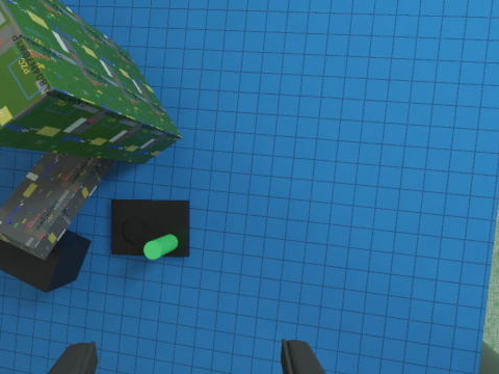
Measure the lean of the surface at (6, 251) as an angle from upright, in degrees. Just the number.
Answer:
90
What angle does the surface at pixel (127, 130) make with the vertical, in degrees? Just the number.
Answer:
0
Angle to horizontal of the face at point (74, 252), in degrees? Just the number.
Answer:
90
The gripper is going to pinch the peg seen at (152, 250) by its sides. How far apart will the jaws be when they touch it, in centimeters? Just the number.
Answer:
1.6
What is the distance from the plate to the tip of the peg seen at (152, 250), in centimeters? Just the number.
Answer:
5.0
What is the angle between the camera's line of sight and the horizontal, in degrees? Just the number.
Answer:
83
